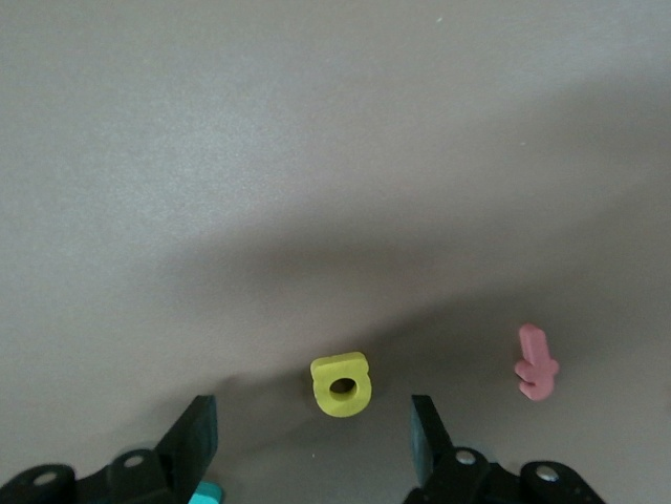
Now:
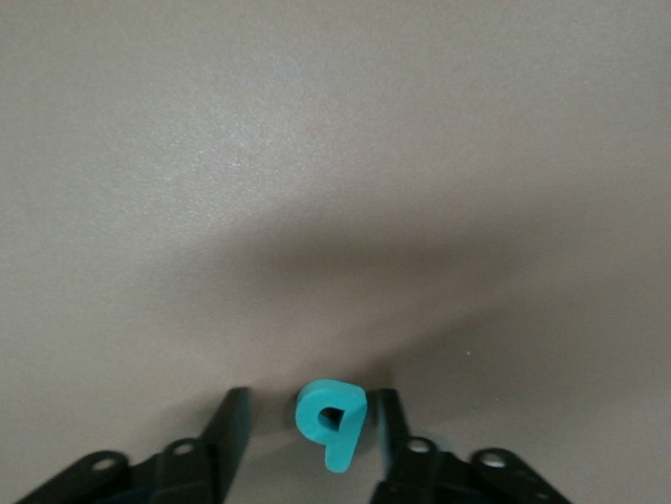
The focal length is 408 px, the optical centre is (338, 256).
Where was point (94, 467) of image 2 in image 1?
on the gripper
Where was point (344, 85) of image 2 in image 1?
[205, 234]
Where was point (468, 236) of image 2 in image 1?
[312, 361]
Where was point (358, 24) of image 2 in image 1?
[218, 184]
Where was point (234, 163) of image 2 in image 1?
[105, 296]
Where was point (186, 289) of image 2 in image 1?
[58, 403]
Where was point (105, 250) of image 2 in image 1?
out of view
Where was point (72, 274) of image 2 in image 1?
out of view
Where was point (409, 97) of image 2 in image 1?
[262, 245]
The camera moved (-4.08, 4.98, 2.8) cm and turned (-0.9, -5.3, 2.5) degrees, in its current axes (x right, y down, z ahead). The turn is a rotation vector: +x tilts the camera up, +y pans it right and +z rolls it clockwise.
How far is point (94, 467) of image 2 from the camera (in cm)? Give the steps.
Match in image 1: it moves with the camera, so can't triangulate
Depth ~ 10.3 cm
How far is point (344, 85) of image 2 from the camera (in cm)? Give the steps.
Match in image 1: (205, 234)
Lens distortion: small
With the camera's turn undone = (205, 234) rotated by (0.9, 5.3, -2.5) degrees = (245, 233)
Shift in y = 233 - 85 = 148 px
Pixels from centre = 233 - 256 = -23 px
Depth = (focal length * move down - pixels from centre * move ahead) / shift = (408 * 4.98 - (-23) * 2.8) / 148 = (2031.84 - (-64.4)) / 148 = 2096.24 / 148 = 14.2 cm
